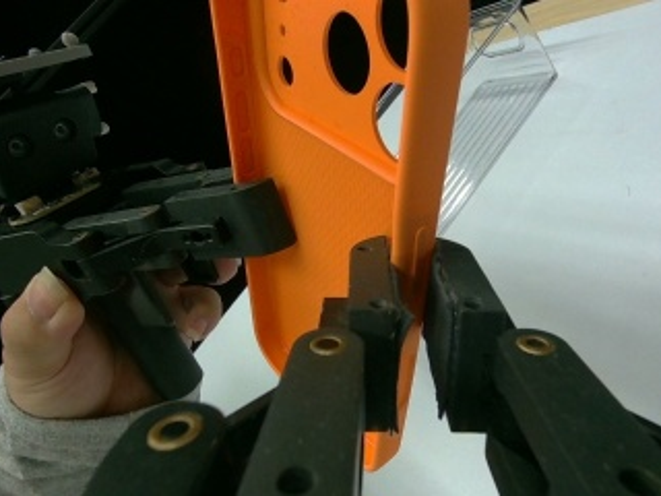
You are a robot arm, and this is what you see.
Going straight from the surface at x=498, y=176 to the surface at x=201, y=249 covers 9.8 inches.
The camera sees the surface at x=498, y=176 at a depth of 13.2 inches.
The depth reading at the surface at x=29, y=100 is 7.9 inches.
